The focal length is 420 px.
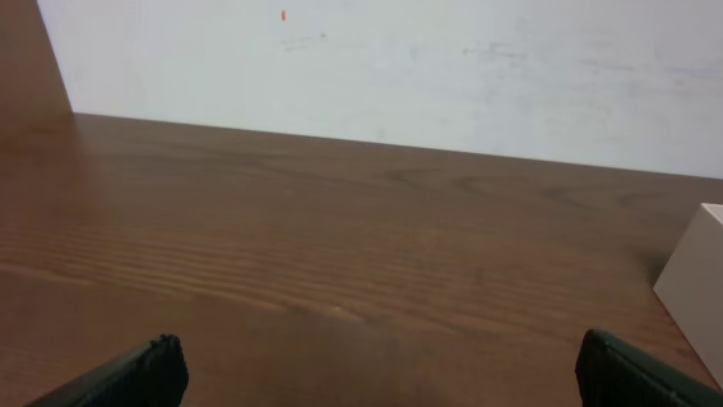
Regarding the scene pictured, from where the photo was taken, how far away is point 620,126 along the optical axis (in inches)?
22.31

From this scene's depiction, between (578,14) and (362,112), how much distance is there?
30.5cm

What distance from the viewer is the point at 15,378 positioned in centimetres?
26.9

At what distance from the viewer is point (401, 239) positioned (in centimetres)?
41.8

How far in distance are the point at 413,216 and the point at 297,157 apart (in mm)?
202

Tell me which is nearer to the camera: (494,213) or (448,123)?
(494,213)

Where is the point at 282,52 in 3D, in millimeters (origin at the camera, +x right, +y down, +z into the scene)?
(-110, -211, 582)

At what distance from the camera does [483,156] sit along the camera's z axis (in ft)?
2.003

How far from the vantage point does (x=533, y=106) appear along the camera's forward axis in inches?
22.48

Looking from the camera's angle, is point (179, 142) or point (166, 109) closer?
point (179, 142)

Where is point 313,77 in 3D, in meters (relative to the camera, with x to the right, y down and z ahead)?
(-0.069, -0.180, 0.594)

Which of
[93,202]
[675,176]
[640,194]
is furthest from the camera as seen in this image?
[675,176]

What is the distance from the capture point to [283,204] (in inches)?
18.37

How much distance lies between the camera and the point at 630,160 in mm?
589

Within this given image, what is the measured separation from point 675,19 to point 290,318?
1.858 feet

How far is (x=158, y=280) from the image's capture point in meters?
0.353

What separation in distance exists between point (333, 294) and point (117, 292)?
0.175 meters

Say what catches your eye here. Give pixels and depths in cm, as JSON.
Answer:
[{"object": "container", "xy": [715, 288], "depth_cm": 28.4}]
